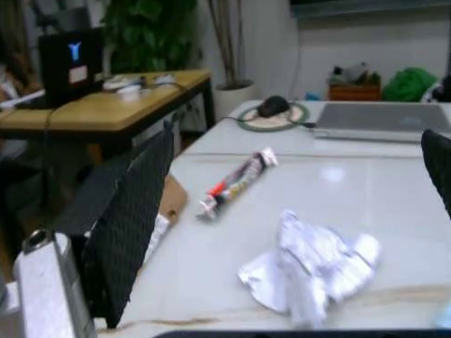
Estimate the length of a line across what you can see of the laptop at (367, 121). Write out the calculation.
True size: about 29.8 cm
Opposite edges: (318, 121), (449, 123)
Size in the image = sqrt((449 - 318)^2 + (123 - 121)^2) = 131 px
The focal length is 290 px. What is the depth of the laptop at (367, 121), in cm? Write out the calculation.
Distance = focal length * true size / size in the image = 290 * 29.8 / 131 = 66.0 cm
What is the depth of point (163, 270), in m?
0.409
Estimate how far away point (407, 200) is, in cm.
47.9
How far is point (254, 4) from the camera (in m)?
2.626
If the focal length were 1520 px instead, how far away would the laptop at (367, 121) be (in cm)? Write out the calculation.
Distance = focal length * true size / size in the image = 1520 * 29.8 / 131 = 345.8 cm
